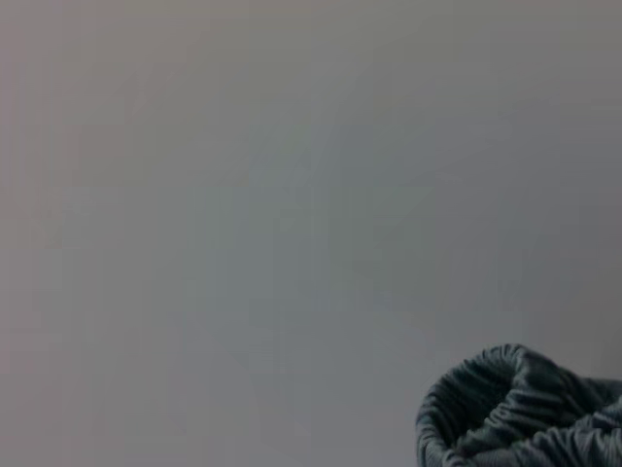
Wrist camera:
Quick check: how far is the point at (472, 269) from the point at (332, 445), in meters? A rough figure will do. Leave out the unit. 0.17
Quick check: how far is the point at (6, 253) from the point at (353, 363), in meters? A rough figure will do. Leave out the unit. 0.23
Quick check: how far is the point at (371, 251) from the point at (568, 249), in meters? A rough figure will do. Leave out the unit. 0.10
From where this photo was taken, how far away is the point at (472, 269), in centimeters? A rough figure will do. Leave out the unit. 31
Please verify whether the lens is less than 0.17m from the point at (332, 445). No
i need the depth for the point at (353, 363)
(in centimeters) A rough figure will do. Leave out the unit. 37
